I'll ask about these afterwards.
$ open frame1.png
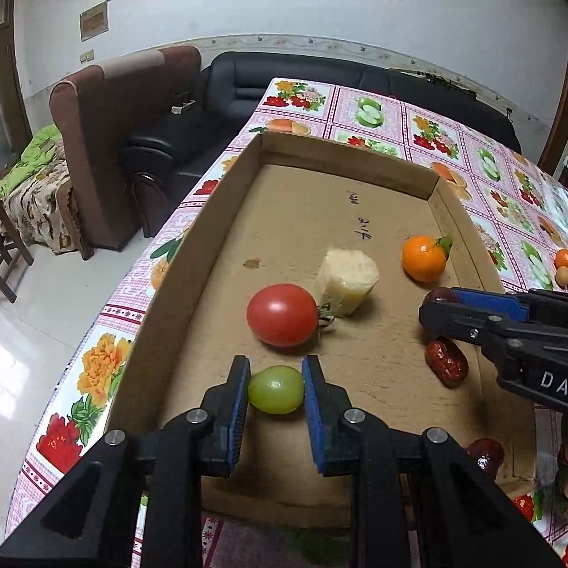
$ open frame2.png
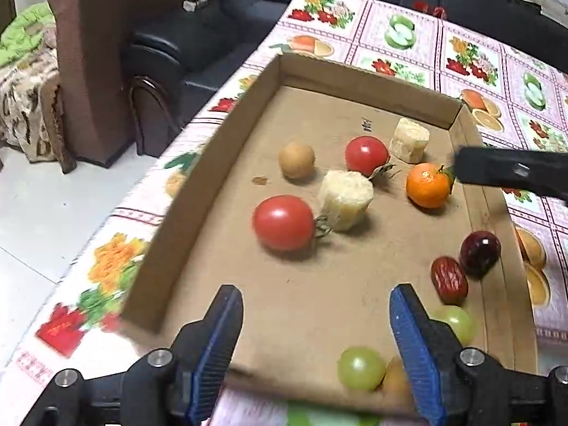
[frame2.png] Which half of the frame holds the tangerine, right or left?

Right.

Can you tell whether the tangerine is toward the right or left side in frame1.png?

Right.

